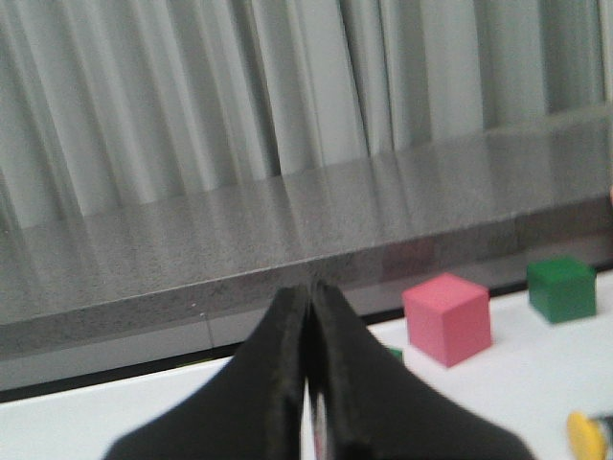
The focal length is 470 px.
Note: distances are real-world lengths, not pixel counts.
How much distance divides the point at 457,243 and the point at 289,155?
67.0cm

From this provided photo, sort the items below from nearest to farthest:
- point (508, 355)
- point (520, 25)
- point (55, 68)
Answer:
point (508, 355) → point (55, 68) → point (520, 25)

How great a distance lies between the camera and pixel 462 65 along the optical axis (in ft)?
3.77

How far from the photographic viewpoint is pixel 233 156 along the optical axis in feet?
3.88

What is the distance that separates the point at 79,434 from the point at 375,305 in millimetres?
343

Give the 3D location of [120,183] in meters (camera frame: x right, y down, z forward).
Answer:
(-0.460, -0.062, 1.162)

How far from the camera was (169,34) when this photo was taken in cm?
105.9

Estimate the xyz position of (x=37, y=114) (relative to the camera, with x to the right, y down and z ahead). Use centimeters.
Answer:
(-63.0, -22.1, 110.9)

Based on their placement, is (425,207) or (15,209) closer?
(425,207)

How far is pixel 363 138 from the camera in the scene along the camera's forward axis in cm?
116.6

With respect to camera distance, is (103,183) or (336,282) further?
(103,183)

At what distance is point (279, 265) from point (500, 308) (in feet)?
0.86

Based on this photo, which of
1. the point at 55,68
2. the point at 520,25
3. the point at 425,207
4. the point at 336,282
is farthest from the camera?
the point at 520,25

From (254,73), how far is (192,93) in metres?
0.15

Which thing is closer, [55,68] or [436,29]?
[55,68]

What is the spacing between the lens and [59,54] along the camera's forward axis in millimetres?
1072

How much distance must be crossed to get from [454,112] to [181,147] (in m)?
0.69

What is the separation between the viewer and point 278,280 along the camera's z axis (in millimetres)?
545

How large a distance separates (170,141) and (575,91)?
1.02 m

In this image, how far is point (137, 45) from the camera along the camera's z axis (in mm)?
1097

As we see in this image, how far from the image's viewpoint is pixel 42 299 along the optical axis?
1.943 feet

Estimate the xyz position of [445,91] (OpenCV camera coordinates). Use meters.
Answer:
(0.348, -0.294, 1.184)

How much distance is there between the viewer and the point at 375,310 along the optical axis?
0.57 m
